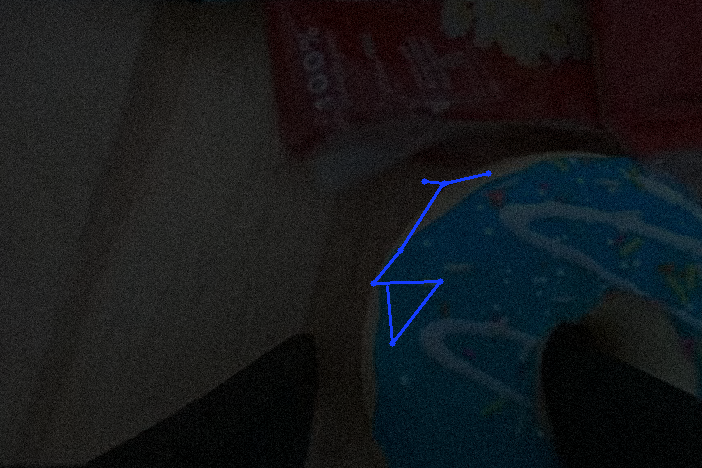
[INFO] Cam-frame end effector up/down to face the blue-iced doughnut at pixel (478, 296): Up
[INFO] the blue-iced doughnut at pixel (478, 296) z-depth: 8.3 cm
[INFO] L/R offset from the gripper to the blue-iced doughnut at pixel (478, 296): 0.6 cm to the right
